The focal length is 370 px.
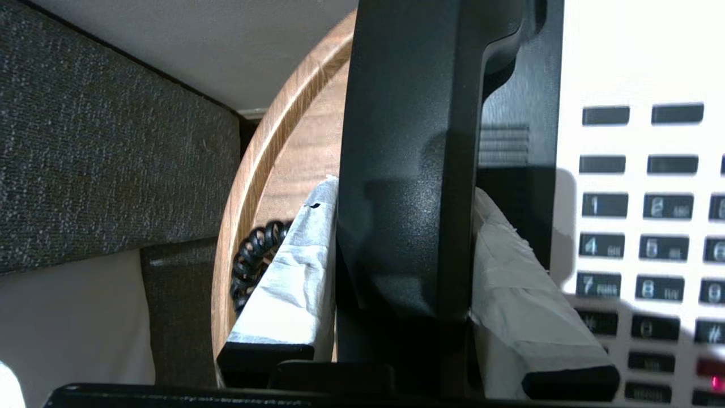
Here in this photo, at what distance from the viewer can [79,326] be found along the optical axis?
0.427 metres

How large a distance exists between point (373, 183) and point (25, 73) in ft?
1.443

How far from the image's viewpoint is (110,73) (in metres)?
0.445

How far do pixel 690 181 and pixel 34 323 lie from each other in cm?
54.2

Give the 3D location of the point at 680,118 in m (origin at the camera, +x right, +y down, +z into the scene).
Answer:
(0.111, -0.032, 0.125)

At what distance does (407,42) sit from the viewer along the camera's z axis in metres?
0.087

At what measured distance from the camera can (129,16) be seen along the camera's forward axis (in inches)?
15.78

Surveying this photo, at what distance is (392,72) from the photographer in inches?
3.43

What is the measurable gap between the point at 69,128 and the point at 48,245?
12.7 cm

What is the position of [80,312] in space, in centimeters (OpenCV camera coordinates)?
(-33.7, 12.2, 43.1)

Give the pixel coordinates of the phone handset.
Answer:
[413, 170]

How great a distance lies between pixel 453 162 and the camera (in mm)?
83

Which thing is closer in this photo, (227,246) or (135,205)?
(227,246)

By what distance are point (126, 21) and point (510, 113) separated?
1.515ft

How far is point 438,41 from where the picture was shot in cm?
8.4

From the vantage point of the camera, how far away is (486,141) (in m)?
0.142

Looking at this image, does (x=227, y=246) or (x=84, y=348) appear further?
(x=84, y=348)

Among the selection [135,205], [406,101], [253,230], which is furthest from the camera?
[135,205]
